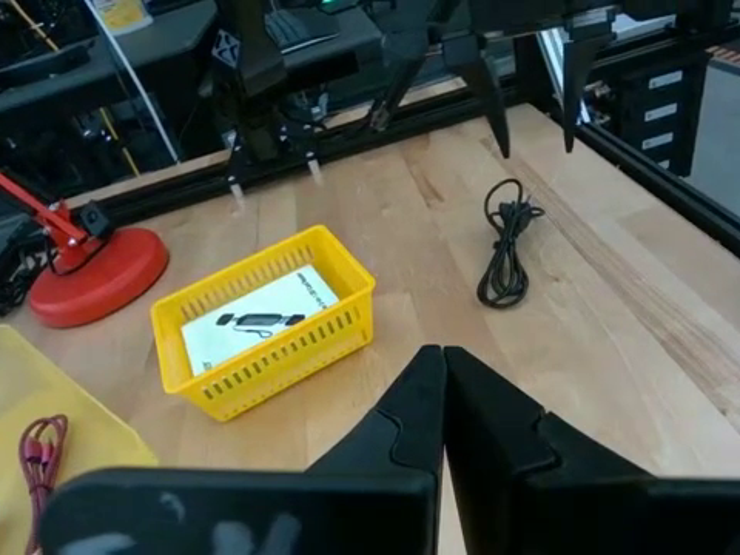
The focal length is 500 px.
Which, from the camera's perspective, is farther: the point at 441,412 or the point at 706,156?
the point at 706,156

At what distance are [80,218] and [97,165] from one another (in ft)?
6.568

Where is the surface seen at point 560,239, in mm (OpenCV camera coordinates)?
(163, -32, 423)

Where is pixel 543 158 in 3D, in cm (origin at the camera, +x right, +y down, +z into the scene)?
(19.0, -13.1, 54.3)

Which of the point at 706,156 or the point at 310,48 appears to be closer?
the point at 310,48

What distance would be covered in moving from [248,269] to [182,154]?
665mm

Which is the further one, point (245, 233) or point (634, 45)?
point (634, 45)

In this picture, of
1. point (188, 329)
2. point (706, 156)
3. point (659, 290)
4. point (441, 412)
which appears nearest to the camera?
point (441, 412)

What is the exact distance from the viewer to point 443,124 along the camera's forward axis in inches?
26.42

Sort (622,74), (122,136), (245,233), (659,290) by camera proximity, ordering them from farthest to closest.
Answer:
(122,136)
(622,74)
(245,233)
(659,290)

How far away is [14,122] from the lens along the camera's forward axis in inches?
35.68

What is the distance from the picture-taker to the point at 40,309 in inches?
19.84

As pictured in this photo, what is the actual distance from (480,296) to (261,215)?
319 mm

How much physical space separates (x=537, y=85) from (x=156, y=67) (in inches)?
25.80

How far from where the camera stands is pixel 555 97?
62.1 cm

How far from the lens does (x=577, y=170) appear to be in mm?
505

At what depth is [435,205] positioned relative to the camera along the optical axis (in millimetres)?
519

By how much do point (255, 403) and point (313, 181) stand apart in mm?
359

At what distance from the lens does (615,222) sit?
0.424 m

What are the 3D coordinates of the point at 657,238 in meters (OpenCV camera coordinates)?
(0.231, -0.032, 0.394)

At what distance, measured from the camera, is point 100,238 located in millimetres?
564

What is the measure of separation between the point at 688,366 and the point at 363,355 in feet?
0.700

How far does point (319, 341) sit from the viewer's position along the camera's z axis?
0.350 m
